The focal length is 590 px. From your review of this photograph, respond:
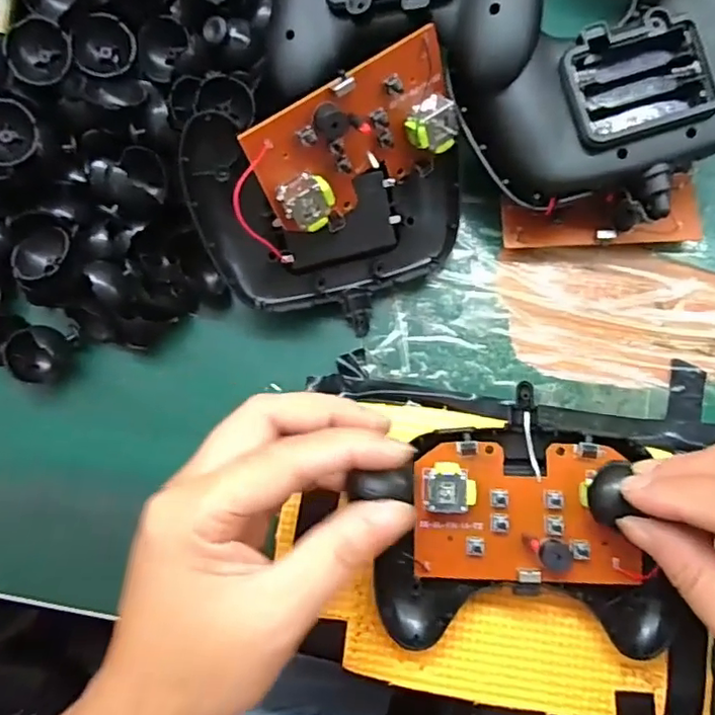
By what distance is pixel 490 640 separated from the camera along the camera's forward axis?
0.256 m

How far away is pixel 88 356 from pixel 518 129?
23.3cm

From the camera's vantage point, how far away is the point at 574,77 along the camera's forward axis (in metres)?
0.245

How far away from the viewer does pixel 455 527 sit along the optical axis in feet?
0.804

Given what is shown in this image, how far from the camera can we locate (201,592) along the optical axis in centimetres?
17.6

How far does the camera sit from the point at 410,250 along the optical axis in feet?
0.952

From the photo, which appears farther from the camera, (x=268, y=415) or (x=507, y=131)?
(x=507, y=131)

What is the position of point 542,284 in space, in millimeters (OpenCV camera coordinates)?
(92, -36, 291)

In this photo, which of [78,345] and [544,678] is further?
[78,345]

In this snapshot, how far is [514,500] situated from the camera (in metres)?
0.246

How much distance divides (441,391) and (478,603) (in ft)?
0.317

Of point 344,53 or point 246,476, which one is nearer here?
point 246,476

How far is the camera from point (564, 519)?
9.49 inches

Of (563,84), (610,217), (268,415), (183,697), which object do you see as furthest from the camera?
(610,217)

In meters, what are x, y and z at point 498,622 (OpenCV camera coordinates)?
(0.062, 0.116, 0.256)

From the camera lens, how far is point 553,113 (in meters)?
0.249

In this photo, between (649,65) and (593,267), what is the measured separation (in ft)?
0.297

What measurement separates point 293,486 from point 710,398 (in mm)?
213

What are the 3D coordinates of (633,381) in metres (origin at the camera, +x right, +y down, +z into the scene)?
(0.132, 0.011, 0.281)

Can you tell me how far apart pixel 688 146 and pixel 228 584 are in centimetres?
24.8

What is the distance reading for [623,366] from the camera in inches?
11.17

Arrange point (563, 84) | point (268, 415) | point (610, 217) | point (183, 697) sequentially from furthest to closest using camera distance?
point (610, 217) → point (563, 84) → point (268, 415) → point (183, 697)

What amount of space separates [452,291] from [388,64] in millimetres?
108
